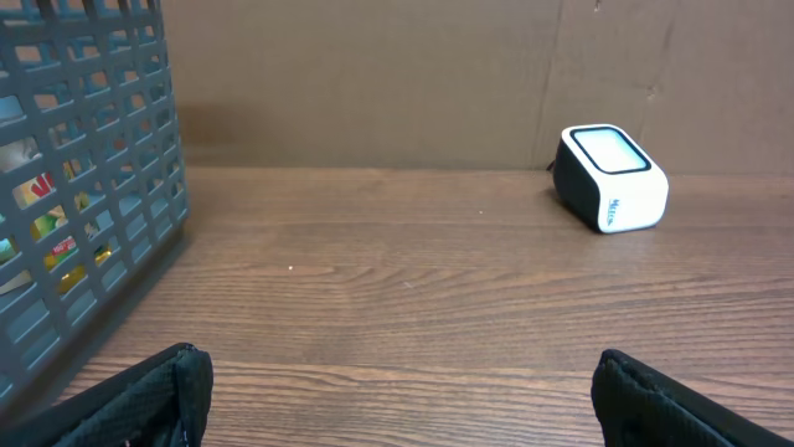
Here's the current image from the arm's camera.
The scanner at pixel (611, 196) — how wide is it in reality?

14.8cm

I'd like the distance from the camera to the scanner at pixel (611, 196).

43.3cm

